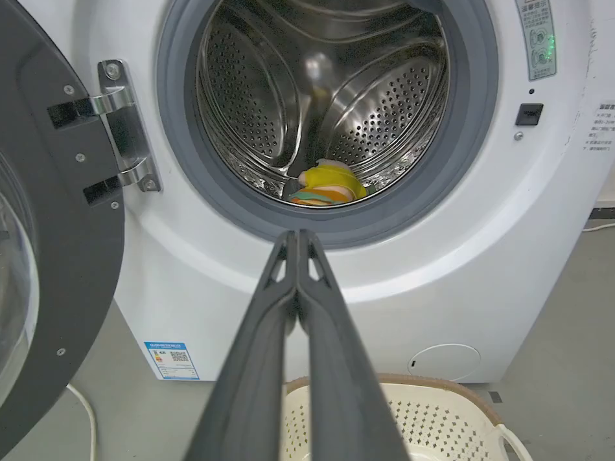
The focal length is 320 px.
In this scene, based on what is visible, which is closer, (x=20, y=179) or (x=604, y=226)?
(x=20, y=179)

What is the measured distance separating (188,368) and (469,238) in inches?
19.39

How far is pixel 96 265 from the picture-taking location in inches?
12.47

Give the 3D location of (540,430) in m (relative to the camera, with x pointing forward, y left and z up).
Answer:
(0.504, -0.376, -0.324)

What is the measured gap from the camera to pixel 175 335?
49.6cm

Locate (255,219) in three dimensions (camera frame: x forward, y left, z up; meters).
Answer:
(0.393, 0.065, 0.013)

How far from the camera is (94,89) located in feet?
0.989

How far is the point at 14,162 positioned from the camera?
233 millimetres

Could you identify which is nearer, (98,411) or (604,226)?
(98,411)

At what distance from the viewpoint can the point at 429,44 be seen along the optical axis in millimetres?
595

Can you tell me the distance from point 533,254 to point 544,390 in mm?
344

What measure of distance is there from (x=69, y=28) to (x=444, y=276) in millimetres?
473

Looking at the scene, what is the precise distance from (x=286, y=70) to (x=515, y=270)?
52.9 cm

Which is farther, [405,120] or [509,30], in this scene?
[405,120]

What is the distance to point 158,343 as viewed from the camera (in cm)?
51.0

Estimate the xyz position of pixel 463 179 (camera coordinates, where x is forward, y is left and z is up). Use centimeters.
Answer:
(35.3, -17.4, 5.8)

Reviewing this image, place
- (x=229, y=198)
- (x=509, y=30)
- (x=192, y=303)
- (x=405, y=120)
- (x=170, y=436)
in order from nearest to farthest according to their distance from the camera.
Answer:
(x=509, y=30)
(x=229, y=198)
(x=192, y=303)
(x=170, y=436)
(x=405, y=120)

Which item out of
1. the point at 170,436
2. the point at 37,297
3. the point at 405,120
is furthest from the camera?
the point at 405,120

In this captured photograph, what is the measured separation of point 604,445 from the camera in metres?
0.475

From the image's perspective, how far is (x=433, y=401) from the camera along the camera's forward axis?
17.23 inches

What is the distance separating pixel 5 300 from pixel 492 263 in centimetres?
49.2

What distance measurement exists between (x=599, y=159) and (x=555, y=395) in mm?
454

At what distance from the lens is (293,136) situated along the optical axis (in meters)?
0.693
